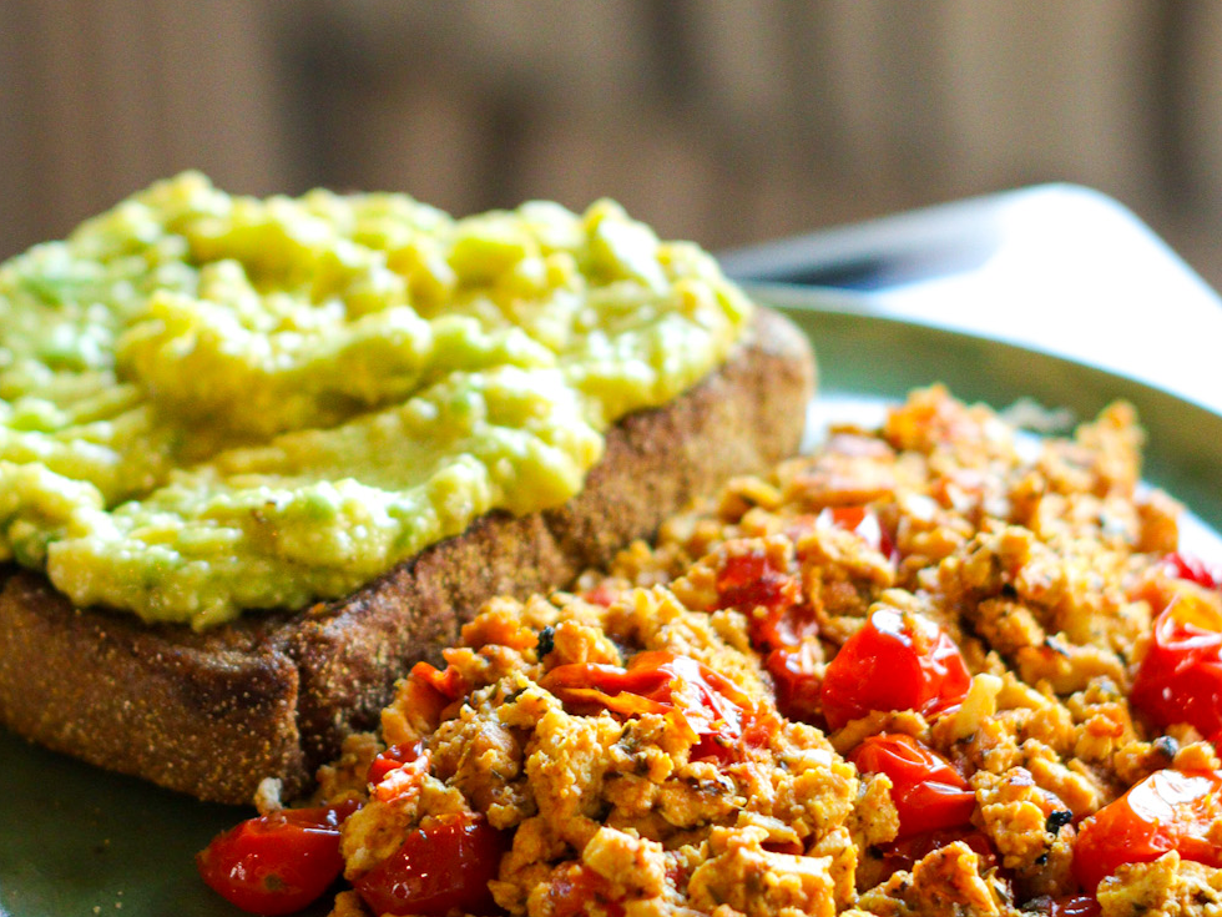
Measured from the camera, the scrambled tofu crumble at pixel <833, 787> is 18.0 inches away.
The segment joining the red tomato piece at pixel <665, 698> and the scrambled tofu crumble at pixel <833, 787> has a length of 0.9 inches.
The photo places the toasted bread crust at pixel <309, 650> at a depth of 19.7 inches.
